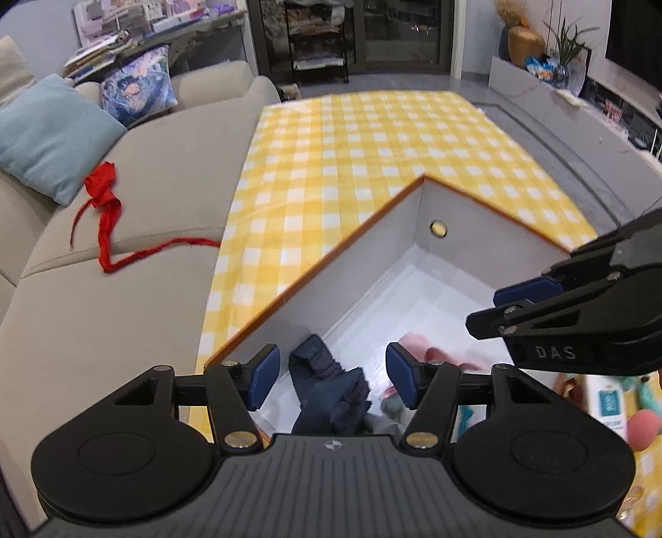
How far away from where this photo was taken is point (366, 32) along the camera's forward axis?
1.96 metres

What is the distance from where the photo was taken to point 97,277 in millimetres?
412

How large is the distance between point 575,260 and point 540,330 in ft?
0.27

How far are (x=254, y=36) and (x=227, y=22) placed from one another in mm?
537

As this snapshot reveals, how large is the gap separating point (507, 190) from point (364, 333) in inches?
15.10

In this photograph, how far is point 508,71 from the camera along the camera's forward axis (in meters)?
1.71

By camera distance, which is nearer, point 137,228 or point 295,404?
point 295,404

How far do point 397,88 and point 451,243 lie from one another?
2.08m

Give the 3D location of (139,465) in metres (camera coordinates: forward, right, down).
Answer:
(0.044, -0.038, 0.038)

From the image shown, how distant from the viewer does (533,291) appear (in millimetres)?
157

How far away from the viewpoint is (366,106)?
72.6 cm

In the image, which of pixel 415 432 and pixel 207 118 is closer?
pixel 415 432

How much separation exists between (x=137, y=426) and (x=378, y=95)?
929mm

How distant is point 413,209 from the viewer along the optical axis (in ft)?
1.12

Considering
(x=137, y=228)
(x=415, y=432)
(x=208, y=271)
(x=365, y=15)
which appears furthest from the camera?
(x=365, y=15)

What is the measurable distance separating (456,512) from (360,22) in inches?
106.70

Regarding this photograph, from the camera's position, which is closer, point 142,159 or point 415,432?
point 415,432

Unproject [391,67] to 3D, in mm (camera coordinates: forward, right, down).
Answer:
(2176, 513, -1796)

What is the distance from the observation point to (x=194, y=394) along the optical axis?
0.294ft

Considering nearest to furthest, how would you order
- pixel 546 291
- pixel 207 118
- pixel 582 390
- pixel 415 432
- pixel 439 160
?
1. pixel 415 432
2. pixel 546 291
3. pixel 582 390
4. pixel 439 160
5. pixel 207 118

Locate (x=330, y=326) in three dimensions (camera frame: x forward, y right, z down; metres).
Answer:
(0.327, -0.002, 0.053)

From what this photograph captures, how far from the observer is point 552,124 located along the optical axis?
4.814 feet

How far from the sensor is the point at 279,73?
207.1 cm
